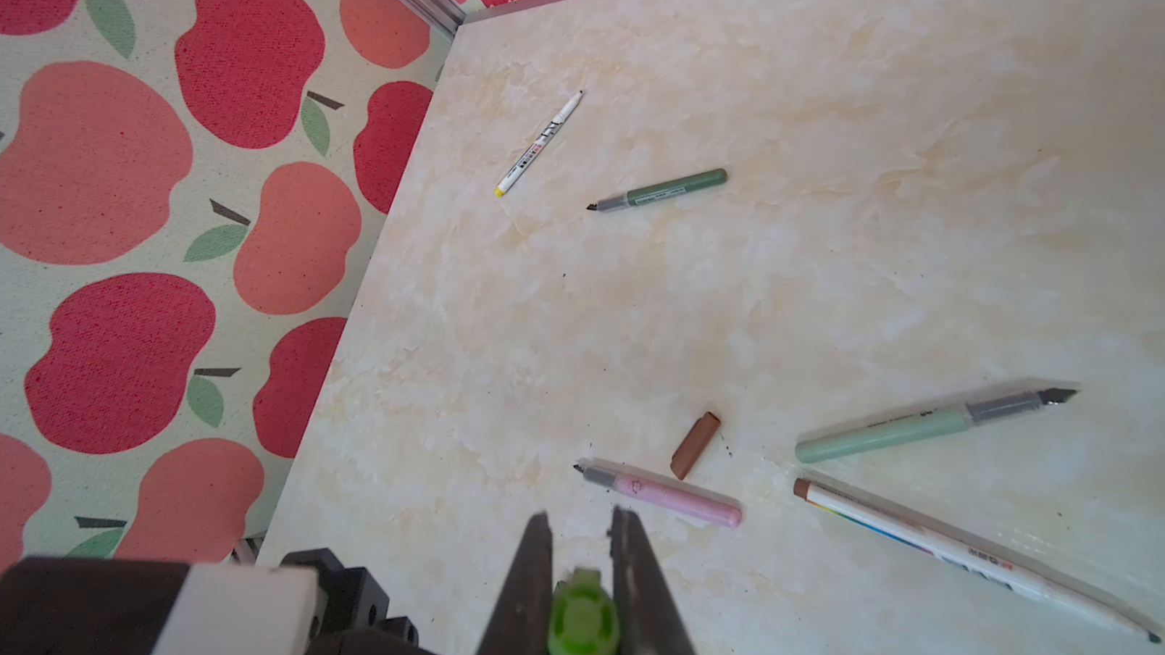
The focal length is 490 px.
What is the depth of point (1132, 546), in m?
0.195
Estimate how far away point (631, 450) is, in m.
0.338
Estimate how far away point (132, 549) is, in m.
0.550
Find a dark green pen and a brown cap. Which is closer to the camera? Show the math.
Dark green pen: at (668, 189), depth: about 37.3 cm
Brown cap: at (697, 440), depth: about 30.4 cm
Comparison: 30.4 < 37.3
Closer to the camera: brown cap
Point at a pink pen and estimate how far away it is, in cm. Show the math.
Location: (663, 494)
Edges: (574, 465), (740, 519)
Apparent span = sqrt((740 - 574)^2 + (519 - 465)^2) = 175 px
Physical span: about 11.9 cm
Depth = focal length * physical span / apparent span = 490 * 11.9 / 175 = 33.3 cm
